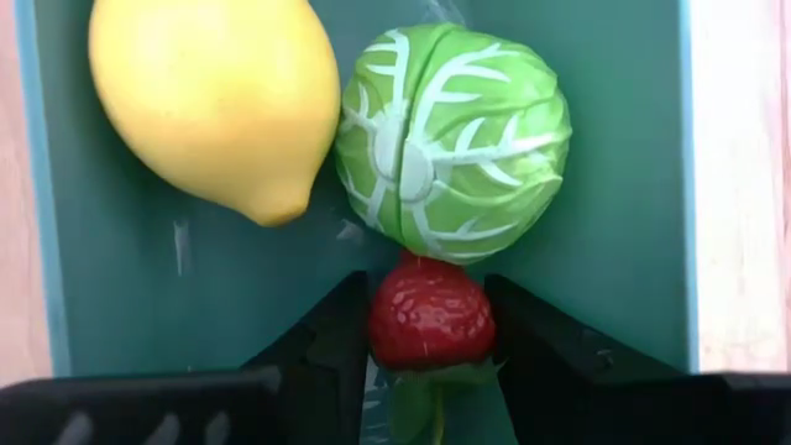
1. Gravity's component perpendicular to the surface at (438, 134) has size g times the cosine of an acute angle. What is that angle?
25°
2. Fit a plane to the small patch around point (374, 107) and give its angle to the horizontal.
49°
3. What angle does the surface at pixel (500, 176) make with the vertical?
73°
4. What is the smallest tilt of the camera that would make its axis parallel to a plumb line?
16°
